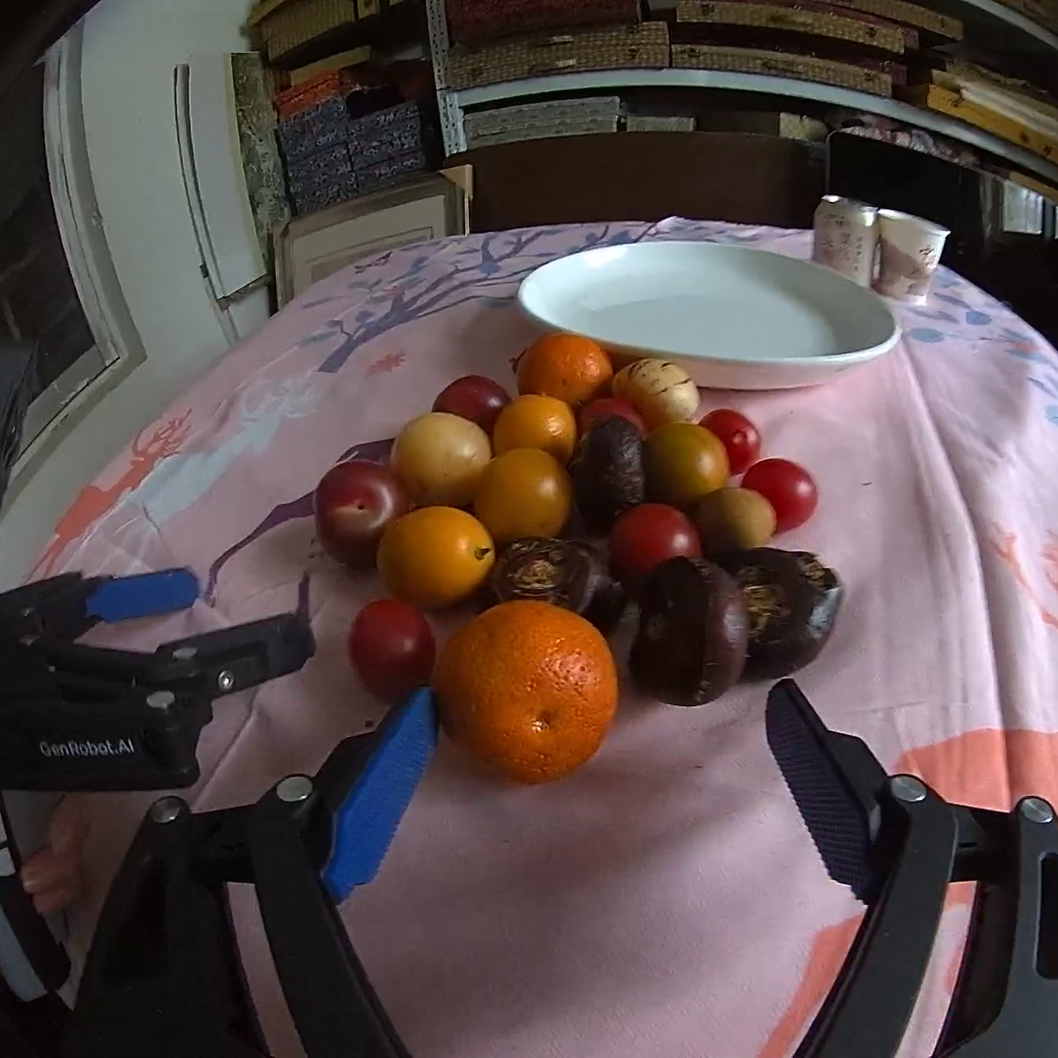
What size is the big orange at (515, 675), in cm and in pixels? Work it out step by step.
Physical span ≈ 4.5 cm
Opposite edges: (466, 623), (592, 756)
Span in pixels = √((592 − 466)² + (756 − 623)²) = 183 px
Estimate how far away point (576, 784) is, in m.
0.13
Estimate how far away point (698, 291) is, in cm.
35.9
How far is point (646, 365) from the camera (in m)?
0.21
